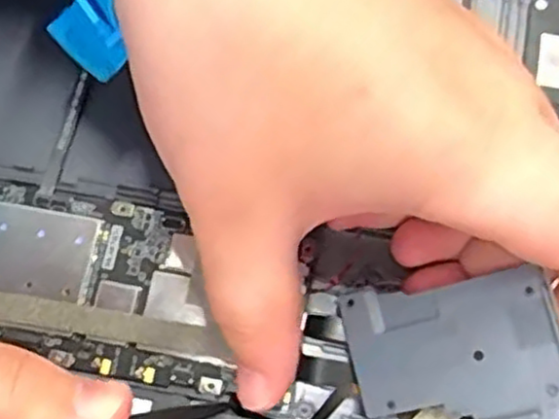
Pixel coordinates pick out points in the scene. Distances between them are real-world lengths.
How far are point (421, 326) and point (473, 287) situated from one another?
1.5 cm

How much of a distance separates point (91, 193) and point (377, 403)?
93 mm

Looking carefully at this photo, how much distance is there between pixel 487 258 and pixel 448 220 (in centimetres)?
3.5

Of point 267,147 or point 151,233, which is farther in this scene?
point 151,233

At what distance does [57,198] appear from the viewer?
0.191 m

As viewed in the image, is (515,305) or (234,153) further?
(515,305)

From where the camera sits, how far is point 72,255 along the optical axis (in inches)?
7.33

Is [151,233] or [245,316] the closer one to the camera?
[245,316]

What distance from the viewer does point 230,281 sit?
0.150 m

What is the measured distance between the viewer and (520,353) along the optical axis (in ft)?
0.517

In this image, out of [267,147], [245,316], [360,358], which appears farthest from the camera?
[360,358]

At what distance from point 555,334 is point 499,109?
0.055m

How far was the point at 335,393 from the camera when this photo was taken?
177mm

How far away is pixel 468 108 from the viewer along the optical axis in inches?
5.12

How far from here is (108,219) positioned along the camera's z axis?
0.623 feet

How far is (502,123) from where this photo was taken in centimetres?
13.1

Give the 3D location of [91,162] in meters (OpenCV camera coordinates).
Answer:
(-0.051, -0.013, 0.195)

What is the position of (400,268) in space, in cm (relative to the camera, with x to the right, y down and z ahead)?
(3.1, 1.5, 18.3)

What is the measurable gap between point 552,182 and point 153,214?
4.05 inches

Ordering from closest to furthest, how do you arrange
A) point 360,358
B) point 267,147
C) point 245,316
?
point 267,147
point 245,316
point 360,358

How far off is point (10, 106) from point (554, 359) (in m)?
0.155

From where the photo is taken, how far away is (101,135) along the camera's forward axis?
19.7cm

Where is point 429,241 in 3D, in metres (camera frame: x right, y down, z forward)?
(0.036, 0.008, 0.173)
